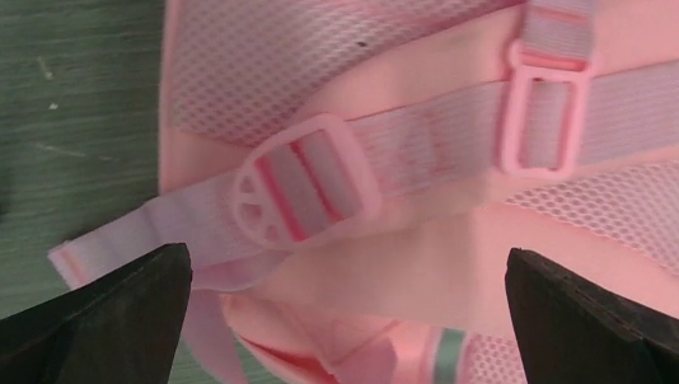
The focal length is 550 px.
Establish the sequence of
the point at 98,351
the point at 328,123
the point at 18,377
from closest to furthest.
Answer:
the point at 18,377, the point at 98,351, the point at 328,123

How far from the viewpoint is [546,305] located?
119 mm

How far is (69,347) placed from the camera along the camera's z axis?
0.088 metres

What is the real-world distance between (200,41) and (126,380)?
9.8 centimetres

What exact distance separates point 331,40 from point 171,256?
7.6 cm

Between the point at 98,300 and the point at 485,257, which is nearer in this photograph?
the point at 98,300

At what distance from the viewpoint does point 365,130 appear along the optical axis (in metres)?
0.158

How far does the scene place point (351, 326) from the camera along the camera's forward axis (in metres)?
0.176

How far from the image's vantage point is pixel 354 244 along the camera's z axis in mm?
169

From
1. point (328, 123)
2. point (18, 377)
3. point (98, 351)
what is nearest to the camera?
point (18, 377)

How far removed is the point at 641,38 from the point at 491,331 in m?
0.101

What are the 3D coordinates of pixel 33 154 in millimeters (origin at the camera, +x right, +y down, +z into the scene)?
(-143, -17, 260)

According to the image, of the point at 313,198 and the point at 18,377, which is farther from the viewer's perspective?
the point at 313,198

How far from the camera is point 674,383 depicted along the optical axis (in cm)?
7.1

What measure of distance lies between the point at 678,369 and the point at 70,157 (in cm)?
26.0

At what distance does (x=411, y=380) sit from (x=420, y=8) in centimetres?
11.7

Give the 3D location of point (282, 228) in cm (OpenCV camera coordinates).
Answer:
(-1.7, 1.1, 16.5)

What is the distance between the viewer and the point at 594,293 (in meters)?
0.105

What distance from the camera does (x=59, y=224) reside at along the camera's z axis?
265 mm

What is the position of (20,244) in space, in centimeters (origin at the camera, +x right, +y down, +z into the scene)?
(-15.1, 2.5, 26.4)

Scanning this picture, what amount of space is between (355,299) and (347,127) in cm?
5.5

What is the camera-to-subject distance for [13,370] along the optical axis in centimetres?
7.4
